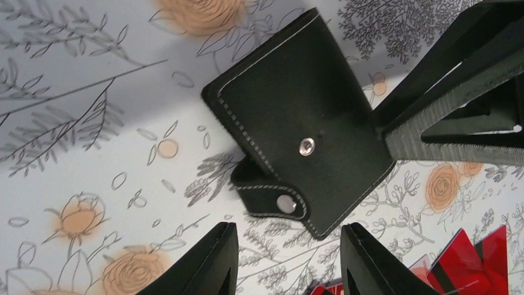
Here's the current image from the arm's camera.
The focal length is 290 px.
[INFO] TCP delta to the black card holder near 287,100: Left by 2 millimetres, up by 27 millimetres, forward by 60 millimetres
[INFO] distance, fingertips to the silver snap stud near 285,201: 43 millimetres
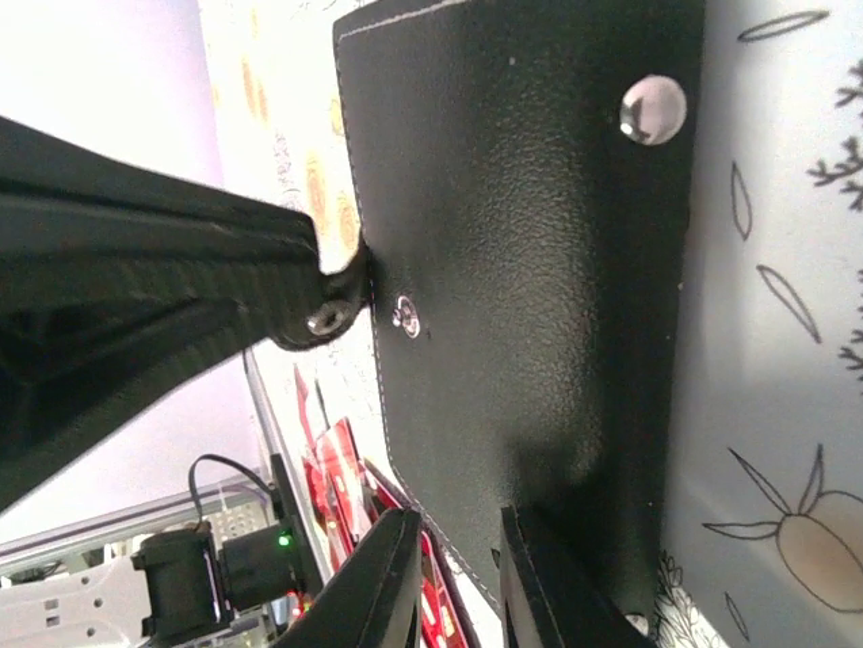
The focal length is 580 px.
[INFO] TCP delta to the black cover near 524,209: Right by 7 millimetres, up by 53 millimetres, forward by 4 millimetres
